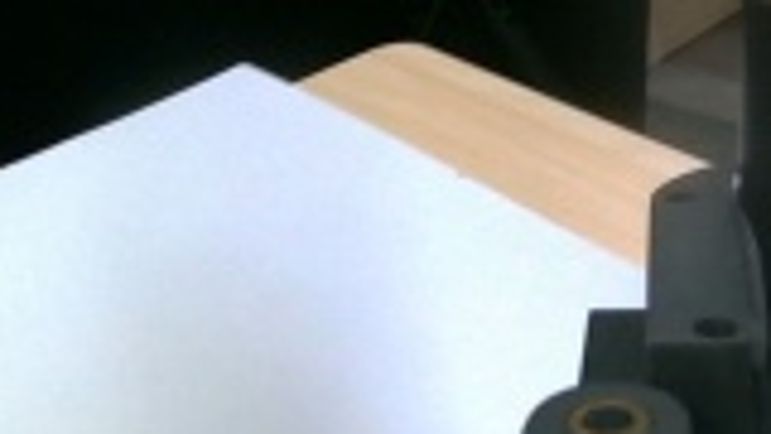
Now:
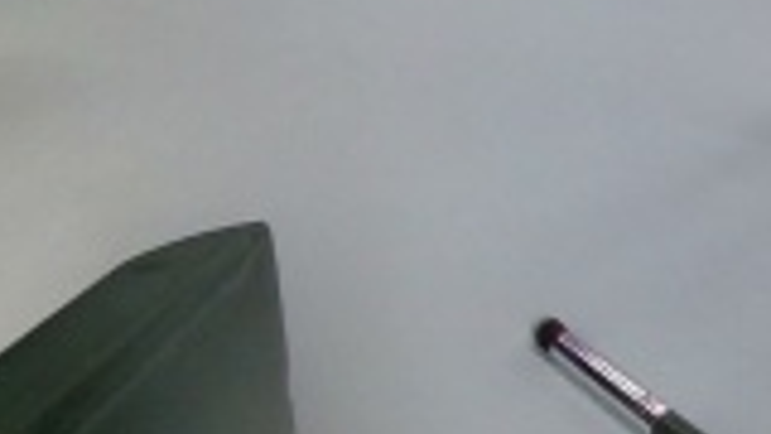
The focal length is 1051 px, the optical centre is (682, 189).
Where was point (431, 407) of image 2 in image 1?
out of view
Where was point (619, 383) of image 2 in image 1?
out of view
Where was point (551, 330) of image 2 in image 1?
out of view
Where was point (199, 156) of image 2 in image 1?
out of view
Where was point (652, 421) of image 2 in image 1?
out of view
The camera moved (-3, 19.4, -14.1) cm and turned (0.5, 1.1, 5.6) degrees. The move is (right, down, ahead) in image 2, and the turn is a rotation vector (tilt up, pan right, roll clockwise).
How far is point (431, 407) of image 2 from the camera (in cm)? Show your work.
Match in image 1: out of view, so can't triangulate
Depth ≈ 25.4 cm
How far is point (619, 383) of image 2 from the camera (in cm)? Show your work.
Match in image 1: out of view, so can't triangulate
Depth ≈ 24.6 cm
